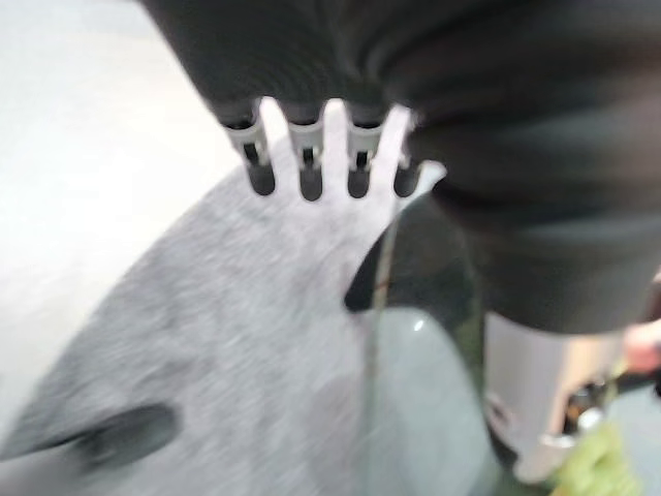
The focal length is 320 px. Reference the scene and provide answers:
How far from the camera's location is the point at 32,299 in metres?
0.538

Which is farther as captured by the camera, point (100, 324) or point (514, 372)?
point (100, 324)

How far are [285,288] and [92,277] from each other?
13.58 inches

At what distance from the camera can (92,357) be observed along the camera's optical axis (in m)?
0.536

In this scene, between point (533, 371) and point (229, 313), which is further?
point (229, 313)

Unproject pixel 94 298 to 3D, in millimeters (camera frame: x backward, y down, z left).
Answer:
(-570, 54, 421)

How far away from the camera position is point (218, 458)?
53.9 centimetres

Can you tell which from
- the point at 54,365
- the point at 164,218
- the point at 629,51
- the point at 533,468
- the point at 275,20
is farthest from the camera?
the point at 164,218

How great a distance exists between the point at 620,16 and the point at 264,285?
0.672 m

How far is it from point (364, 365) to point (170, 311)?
1.293 ft

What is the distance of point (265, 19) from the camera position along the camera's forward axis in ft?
0.186

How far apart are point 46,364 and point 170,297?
20.1 cm

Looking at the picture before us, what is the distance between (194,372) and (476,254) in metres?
0.611

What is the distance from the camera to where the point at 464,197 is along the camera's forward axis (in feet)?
0.197

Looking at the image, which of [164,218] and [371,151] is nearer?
[371,151]

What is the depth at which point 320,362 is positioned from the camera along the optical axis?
2.150ft

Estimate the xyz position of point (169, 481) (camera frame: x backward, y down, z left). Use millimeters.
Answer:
(-510, 336, 259)

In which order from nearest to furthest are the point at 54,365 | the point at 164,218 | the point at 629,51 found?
the point at 629,51
the point at 54,365
the point at 164,218

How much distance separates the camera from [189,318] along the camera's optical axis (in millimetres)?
606

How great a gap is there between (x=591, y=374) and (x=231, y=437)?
1.995 ft

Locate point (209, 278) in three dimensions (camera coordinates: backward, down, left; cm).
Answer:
(-64.7, 2.3, 25.2)

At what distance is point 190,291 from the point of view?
2.053ft

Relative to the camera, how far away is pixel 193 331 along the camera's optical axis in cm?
60.0
